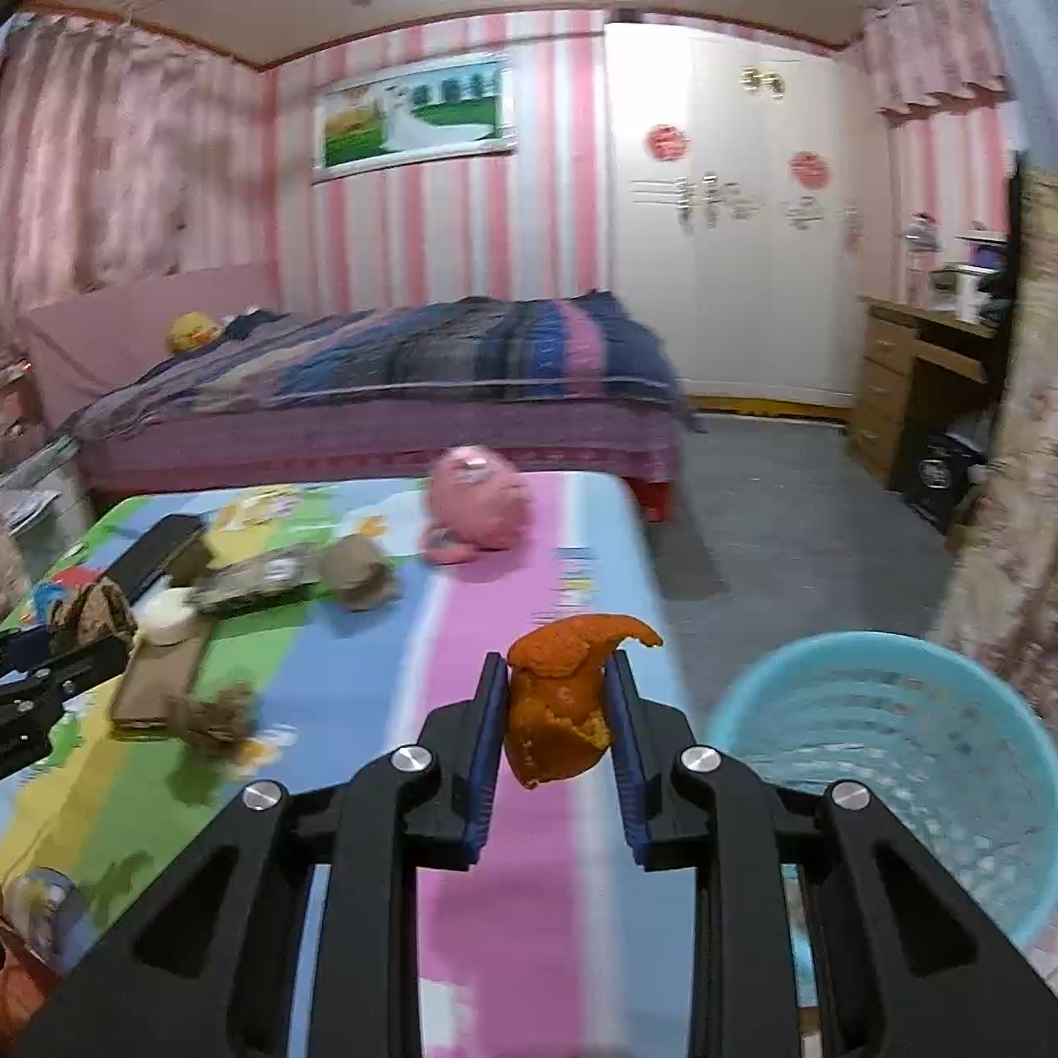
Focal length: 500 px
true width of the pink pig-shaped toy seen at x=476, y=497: 8.6 cm
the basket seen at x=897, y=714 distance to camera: 29.3 cm
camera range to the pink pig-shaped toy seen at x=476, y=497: 39.6 cm
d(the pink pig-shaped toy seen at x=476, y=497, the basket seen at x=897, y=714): 37.3 cm
